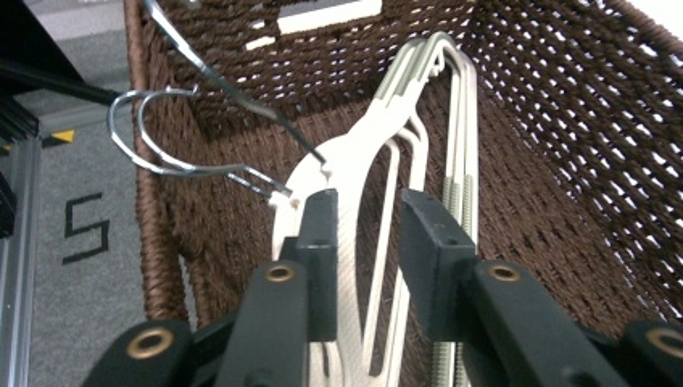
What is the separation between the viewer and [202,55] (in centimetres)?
24.0

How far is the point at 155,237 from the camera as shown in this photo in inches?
5.01

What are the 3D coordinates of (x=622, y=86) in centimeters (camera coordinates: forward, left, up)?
(20.0, -16.3, 6.2)

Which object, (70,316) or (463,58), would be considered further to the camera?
(70,316)

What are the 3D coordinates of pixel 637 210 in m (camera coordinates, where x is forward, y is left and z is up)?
(0.215, -0.183, -0.010)

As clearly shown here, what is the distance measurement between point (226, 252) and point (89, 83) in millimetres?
1308

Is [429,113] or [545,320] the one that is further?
[429,113]

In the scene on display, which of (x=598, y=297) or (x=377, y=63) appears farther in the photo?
(x=377, y=63)

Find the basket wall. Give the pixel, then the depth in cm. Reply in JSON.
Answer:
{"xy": [580, 121], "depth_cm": 23.5}

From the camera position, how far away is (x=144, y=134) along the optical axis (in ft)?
0.478

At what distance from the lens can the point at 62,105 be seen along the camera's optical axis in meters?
1.140

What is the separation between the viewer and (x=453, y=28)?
30.0 cm

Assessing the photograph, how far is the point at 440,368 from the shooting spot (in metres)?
0.202

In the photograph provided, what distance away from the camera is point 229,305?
0.654 ft

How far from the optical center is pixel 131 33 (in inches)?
7.26

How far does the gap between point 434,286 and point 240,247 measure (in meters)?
0.189

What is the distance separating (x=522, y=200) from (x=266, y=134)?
0.207 metres

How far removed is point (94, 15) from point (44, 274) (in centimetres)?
107.3
